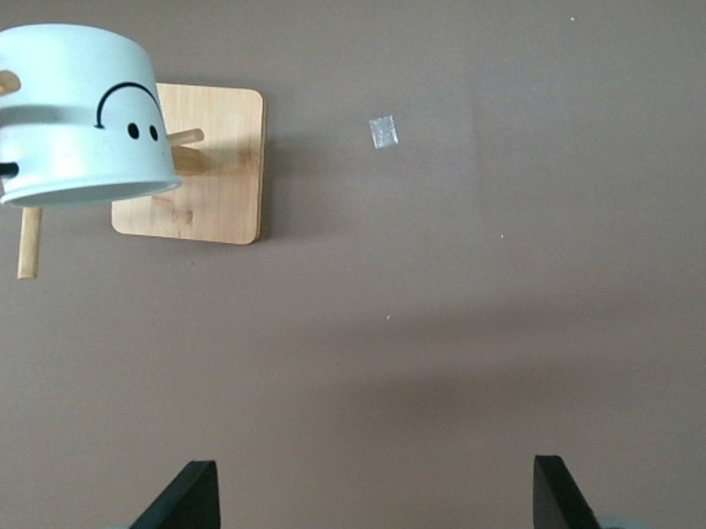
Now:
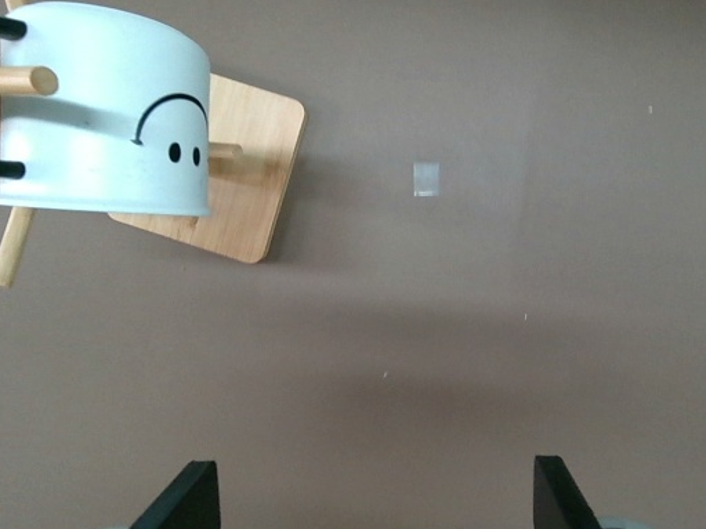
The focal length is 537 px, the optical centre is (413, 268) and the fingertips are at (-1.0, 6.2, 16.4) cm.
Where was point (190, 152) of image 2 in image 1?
[146, 129]
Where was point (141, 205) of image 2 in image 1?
[115, 176]
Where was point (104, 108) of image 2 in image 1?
[67, 104]
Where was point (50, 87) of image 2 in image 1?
[14, 85]
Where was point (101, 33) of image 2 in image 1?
[51, 45]
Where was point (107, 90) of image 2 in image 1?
[66, 89]
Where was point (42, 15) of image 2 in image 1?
[2, 41]
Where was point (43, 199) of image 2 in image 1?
[37, 186]
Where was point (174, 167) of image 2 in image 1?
[136, 143]
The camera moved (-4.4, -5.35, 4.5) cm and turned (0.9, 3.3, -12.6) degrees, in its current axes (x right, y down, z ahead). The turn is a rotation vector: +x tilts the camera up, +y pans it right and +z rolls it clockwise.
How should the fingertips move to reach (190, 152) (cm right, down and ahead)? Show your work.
Same point in image 1: (146, 129)
Lens distortion: small
With the camera's turn undone = (146, 129) rotated by (-0.9, -3.3, 12.6) degrees = (145, 74)
Shift in y = 74 - 152 = -78 px
Pixels from centre = 74 - 268 = -194 px
Depth = (focal length * move down - pixels from centre * move ahead) / shift = (537 * (-5.35) - (-194) * 4.5) / (-78) = (-2872.95 - (-873)) / (-78) = -1999.95 / (-78) = 25.6 cm
Right of the camera = (x - centre x) * depth / focal length = (190 - 413) * 25.6 / 537 = -10.6 cm
Down from the camera = (y - centre y) * depth / focal length = (152 - 268) * 25.6 / 537 = -5.5 cm
Offset = (right, down, depth) - fingertips = (-10.6, -5.5, 25.6) - (-1.0, 6.2, 16.4) = (-9.6, -11.7, 9.2) cm
Between the fingers? no
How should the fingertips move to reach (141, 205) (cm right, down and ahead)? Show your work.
Same point in image 1: (115, 176)
Lens distortion: small
With the camera's turn undone = (115, 176) rotated by (-0.9, -3.3, 12.6) degrees = (102, 114)
Shift in y = 114 - 205 = -91 px
Pixels from centre = 114 - 268 = -154 px
Depth = (focal length * move down - pixels from centre * move ahead) / shift = (537 * (-5.35) - (-154) * 4.5) / (-91) = (-2872.95 - (-693)) / (-91) = -2179.95 / (-91) = 24.0 cm
Right of the camera = (x - centre x) * depth / focal length = (141 - 413) * 24.0 / 537 = -12.2 cm
Down from the camera = (y - centre y) * depth / focal length = (205 - 268) * 24.0 / 537 = -2.8 cm
Offset = (right, down, depth) - fingertips = (-12.2, -2.8, 24.0) - (-1.0, 6.2, 16.4) = (-11.2, -9.0, 7.6) cm
Between the fingers? no
